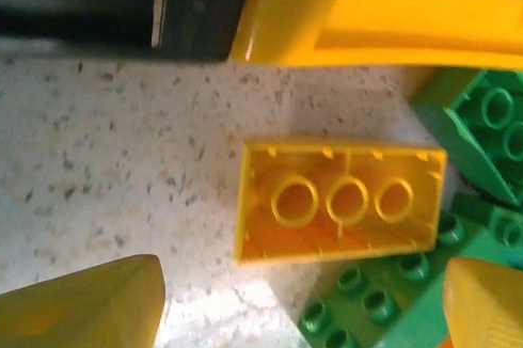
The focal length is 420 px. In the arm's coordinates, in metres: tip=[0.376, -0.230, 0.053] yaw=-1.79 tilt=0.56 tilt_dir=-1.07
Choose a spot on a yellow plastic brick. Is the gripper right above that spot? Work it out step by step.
Yellow plastic brick: at (339, 212)
Going straight down, the gripper lands at: (273, 249)
Error right in the image ≈ 0.022 m
Error up in the image ≈ 0.007 m
Image right, in the arm's axes = (cos(yaw), sin(yaw)) = (cos(-1.79), sin(-1.79)) = (-0.217, -0.976)
Image up, in the arm's axes = (-sin(yaw), cos(yaw)) = (0.976, -0.217)
Move = error right × image right + error up × image up = 0.022 × (-0.217, -0.976) + 0.007 × (0.976, -0.217) = (0.002, -0.023) m
Target = tip + move = (0.376, -0.230) + (0.002, -0.023) = (0.378, -0.253) m
Distance to move = √(0.002² + (-0.023)²) = 0.023 m
Lined up (within 0.02 m)? 0.023 ≥ 0.02, so no
